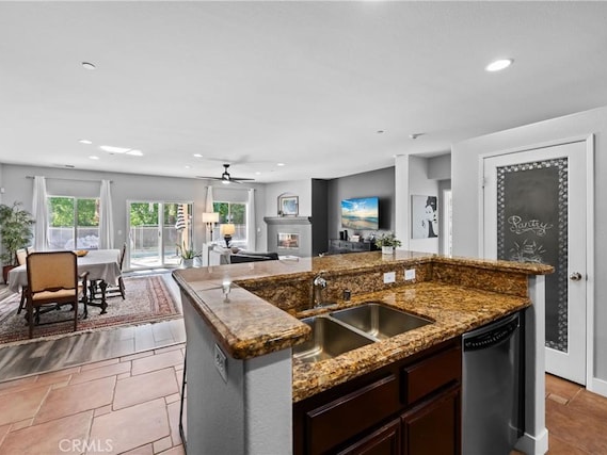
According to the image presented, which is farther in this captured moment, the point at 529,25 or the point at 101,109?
the point at 101,109

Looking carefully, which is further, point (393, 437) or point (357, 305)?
point (357, 305)

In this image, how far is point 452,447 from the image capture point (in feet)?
4.54

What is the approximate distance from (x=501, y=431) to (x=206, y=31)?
2885mm

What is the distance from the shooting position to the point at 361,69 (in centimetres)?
222

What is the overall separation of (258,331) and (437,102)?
2.95 metres

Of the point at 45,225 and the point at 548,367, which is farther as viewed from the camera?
the point at 45,225

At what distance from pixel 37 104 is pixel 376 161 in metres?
5.01

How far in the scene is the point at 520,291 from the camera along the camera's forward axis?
1.86 meters

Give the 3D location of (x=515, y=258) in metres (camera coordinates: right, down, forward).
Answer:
(2.11, 0.31, 2.96)

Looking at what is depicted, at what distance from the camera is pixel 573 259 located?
2615 mm

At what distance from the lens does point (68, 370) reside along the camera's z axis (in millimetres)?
2611

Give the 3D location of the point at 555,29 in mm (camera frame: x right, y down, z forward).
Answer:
(1475, -1165, 1749)

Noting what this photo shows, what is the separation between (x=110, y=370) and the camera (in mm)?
2628

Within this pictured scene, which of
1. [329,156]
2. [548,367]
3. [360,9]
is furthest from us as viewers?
[329,156]

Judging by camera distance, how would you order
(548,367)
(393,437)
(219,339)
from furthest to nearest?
(548,367) → (393,437) → (219,339)

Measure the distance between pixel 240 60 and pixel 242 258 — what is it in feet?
8.67

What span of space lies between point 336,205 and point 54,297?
6423 millimetres

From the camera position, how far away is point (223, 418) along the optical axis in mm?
937

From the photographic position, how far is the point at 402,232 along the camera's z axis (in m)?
5.26

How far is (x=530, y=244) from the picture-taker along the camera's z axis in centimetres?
287

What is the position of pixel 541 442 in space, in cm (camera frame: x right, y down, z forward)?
(145, 131, 181)

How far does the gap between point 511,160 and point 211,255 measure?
16.8ft
